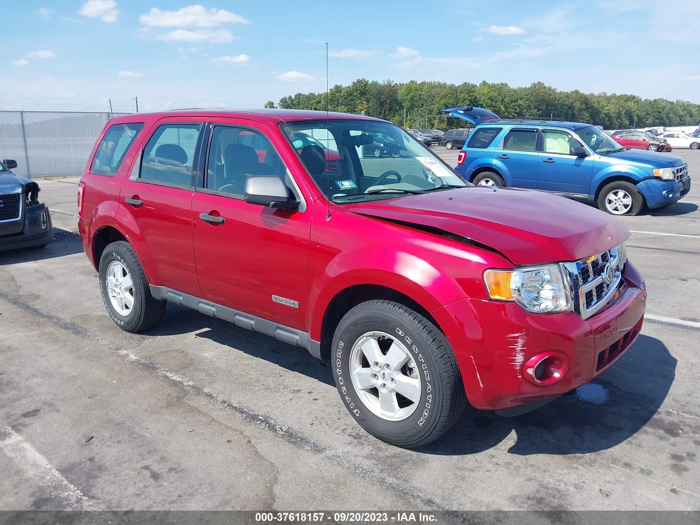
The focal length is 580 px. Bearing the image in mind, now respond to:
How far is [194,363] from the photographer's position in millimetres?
4551

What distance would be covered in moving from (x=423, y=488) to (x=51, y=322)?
4222 mm

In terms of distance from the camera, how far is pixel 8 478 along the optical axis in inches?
120

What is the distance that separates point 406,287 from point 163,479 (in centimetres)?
161

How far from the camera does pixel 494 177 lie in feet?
39.9

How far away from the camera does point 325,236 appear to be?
3.41 meters

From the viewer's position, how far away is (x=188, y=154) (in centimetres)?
440

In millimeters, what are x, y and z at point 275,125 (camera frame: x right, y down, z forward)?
(-505, -930, 3932)

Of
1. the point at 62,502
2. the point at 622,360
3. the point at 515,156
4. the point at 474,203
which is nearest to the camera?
the point at 62,502

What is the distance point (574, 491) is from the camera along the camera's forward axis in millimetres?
2863

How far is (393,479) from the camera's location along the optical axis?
2984mm

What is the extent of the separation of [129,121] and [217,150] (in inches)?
55.1

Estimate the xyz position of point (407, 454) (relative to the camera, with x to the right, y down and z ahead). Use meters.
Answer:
(0.32, 1.07, 3.23)

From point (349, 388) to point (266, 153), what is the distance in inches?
65.3

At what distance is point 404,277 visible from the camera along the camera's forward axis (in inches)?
118

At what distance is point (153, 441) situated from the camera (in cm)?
338

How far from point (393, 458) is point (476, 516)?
2.02 ft

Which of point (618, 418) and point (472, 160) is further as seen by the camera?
point (472, 160)

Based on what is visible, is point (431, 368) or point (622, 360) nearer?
point (431, 368)

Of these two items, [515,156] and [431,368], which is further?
[515,156]

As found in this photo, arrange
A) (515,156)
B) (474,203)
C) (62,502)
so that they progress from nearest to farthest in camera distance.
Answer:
1. (62,502)
2. (474,203)
3. (515,156)

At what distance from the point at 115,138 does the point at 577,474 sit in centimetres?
457

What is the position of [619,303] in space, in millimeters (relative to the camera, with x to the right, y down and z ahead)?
(1533, 233, 3295)
